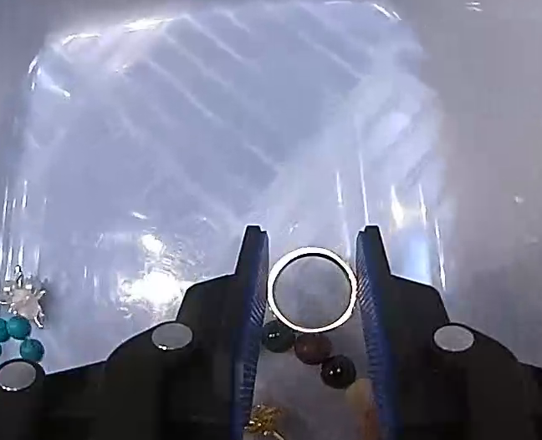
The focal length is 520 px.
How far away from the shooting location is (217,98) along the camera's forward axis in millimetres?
168

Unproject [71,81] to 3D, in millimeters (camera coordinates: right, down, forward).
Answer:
(-76, -49, 179)

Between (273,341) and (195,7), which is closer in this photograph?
(273,341)

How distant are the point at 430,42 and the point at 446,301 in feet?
0.27

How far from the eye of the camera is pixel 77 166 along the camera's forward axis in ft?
0.56

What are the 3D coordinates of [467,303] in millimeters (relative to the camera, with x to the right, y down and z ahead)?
(54, 25, 138)

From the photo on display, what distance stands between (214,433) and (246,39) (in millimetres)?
136

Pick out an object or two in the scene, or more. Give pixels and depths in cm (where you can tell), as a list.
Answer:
- silver ring (312,288)
- silver charm (24,295): 16.3 cm

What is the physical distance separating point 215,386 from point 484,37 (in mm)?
105

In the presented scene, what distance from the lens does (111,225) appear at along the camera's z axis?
16.4 centimetres

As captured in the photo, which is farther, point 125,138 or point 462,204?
point 125,138

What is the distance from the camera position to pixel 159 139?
168mm

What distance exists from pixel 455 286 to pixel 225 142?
8.4 cm

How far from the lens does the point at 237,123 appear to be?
0.16m

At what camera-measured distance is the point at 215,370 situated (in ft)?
0.27

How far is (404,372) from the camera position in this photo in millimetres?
81

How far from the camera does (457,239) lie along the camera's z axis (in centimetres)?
14.3
